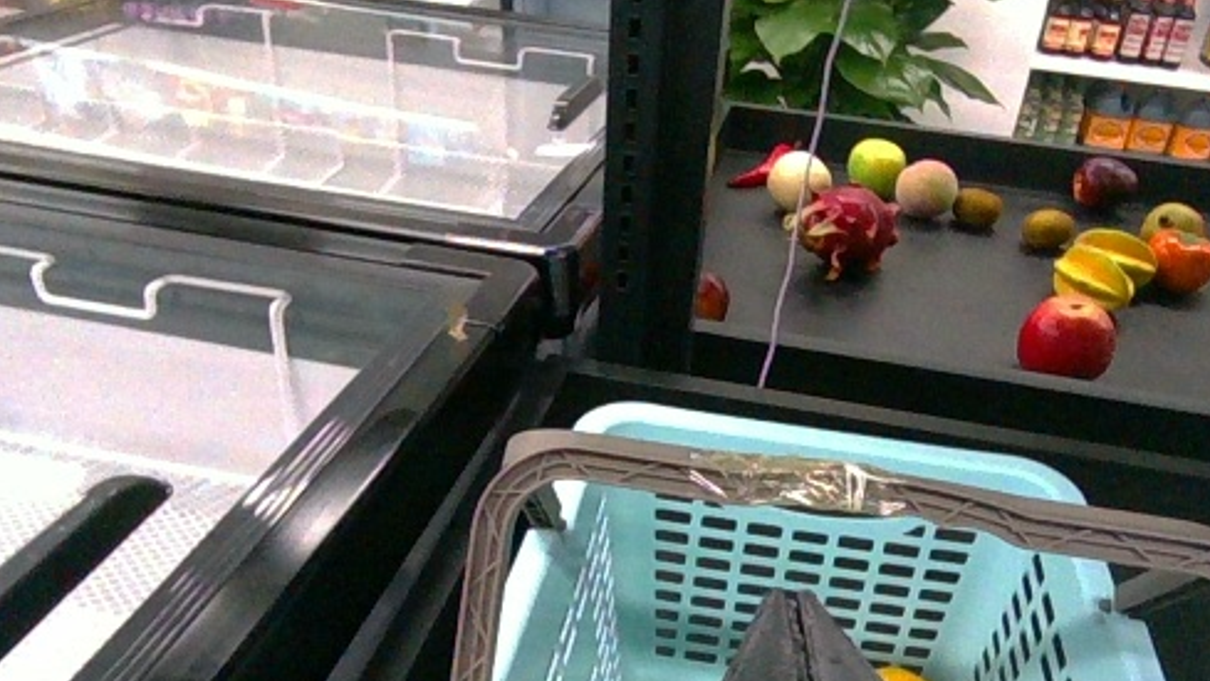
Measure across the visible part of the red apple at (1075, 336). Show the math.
True span: about 9.6 cm
Edge pixels: (1018, 336), (1114, 336)
Span in the image = 1114 - 1018 = 96 px
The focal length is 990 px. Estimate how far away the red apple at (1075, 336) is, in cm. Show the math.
Distance = focal length * true span / span in the image = 990 * 9.6 / 96 = 99.0 cm
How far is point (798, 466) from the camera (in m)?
0.335
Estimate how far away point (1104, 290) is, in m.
1.169
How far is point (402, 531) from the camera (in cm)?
62.3
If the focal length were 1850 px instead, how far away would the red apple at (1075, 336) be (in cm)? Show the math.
Distance = focal length * true span / span in the image = 1850 * 9.6 / 96 = 185.0 cm
